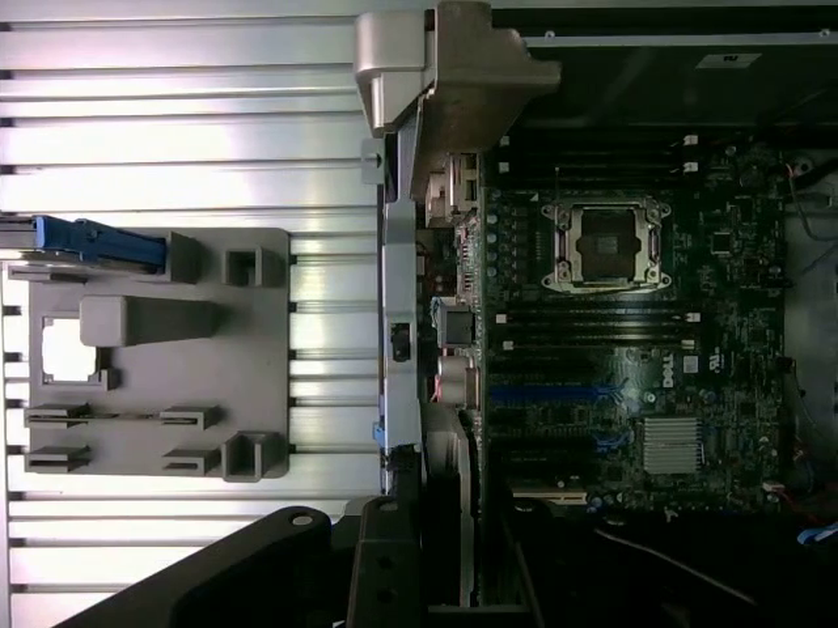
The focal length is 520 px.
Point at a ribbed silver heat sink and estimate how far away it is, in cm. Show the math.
Location: (672, 445)
Edge pixels: (643, 446), (699, 446)
Apparent span = 699 − 643 = 56 px
Physical span ≈ 4.5 cm
Distance = focal length × physical span ÷ apparent span = 520 × 4.5 ÷ 56 = 41.8 cm
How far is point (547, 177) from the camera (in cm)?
40.2
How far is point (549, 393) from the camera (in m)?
0.406
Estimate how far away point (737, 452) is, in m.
0.407
